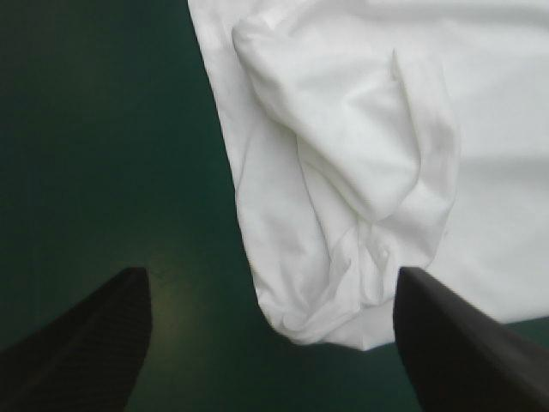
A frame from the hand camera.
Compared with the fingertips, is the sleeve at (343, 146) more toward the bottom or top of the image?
top
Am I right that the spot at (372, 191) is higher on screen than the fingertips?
yes
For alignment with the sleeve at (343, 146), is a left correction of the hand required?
no
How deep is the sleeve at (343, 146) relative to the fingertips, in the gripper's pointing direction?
6.2 in
